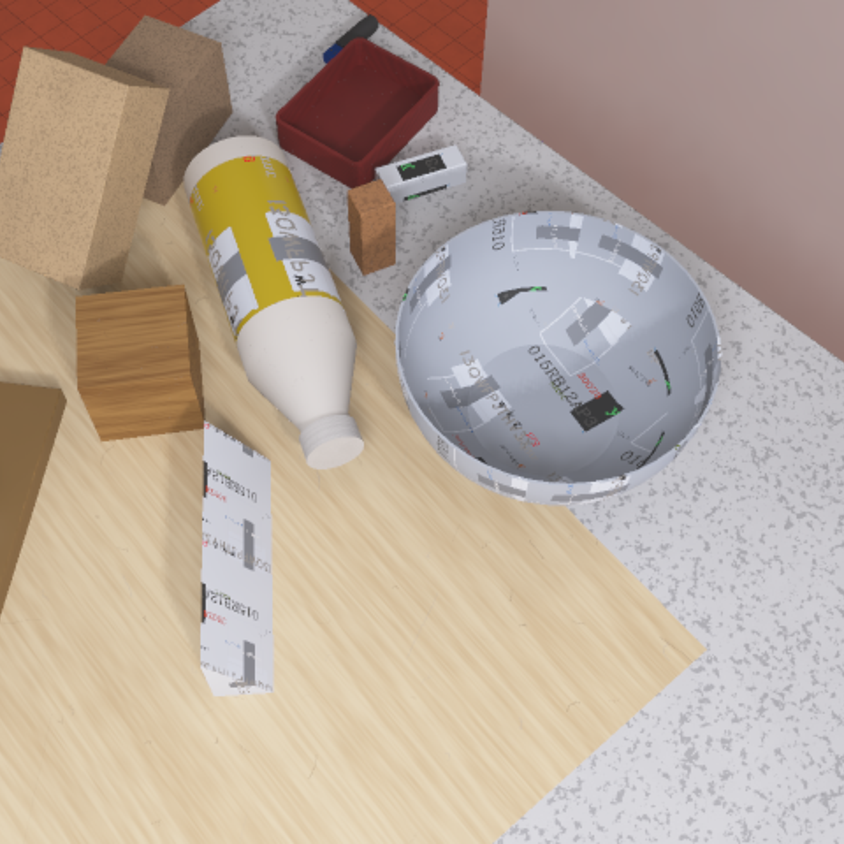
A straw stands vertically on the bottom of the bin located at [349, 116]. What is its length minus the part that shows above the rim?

2.0 cm

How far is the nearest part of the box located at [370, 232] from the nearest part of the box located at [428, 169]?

2.4 cm

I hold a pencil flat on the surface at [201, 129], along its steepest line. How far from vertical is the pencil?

0°

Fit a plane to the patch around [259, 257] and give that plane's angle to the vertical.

78°

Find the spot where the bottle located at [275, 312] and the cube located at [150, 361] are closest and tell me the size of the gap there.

1.7 cm

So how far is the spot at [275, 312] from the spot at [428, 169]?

15.6 cm

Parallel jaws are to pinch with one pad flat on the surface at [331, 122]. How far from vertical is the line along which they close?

0°

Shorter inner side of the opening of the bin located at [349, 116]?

6.0 cm

